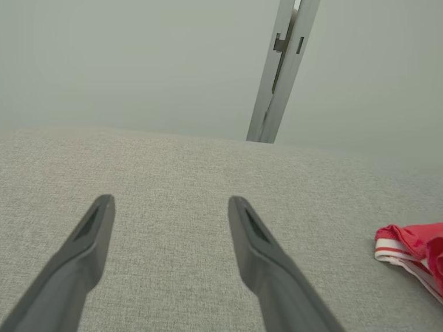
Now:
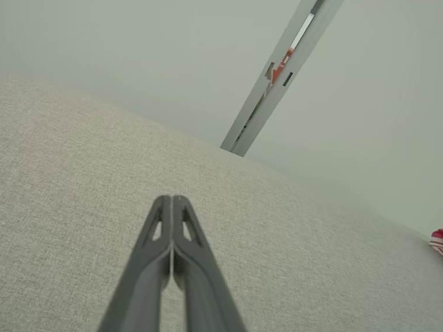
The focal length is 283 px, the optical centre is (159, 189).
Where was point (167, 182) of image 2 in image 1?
[191, 199]
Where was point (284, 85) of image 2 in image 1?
[297, 53]
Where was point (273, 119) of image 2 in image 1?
[296, 92]
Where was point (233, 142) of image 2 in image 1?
[260, 126]
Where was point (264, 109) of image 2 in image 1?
[283, 84]
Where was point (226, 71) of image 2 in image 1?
[230, 58]
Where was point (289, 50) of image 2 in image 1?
[292, 13]
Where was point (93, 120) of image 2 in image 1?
[101, 152]
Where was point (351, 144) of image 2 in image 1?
[393, 93]
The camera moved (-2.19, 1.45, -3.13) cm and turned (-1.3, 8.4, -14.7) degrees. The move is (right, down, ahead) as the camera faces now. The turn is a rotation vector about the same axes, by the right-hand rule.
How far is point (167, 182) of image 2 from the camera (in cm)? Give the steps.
Same point in image 1: (191, 199)
Lens distortion: small
With the camera's turn undone = (191, 199) rotated by (1.3, -8.4, 14.7) degrees = (147, 195)
Disparity in x = 147 − 167 = -20 px
Pixels from centre = 147 − 159 = -12 px
Depth = (focal length × move right − pixels from centre × move ahead) / disparity = (283 × (-2.19) − (-12) × (-3.13)) / (-20) = (-619.77 − 37.56) / (-20) = -657.33 / (-20) = 32.9 cm
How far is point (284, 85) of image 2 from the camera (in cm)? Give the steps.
Same point in image 1: (297, 53)
Lens distortion: small
With the camera's turn undone = (297, 53) rotated by (1.3, -8.4, 14.7) degrees = (278, 87)
Disparity in x = 278 − 284 = -6 px, too small to triangulate
Depth ≈ 70.0 cm
